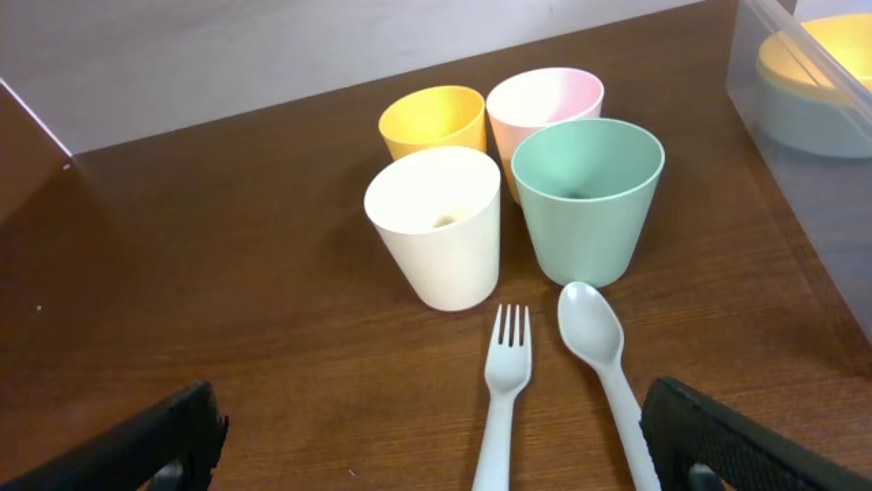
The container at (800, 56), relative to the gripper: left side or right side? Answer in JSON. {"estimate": "right"}
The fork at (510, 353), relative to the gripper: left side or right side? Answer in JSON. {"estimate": "right"}
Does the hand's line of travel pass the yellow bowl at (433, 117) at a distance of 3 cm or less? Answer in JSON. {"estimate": true}
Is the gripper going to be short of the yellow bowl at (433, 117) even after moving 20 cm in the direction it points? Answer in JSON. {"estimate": true}
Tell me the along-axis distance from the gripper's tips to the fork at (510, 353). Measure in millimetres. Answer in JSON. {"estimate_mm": 130}
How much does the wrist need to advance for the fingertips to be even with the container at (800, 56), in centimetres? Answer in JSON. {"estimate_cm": 19.8}
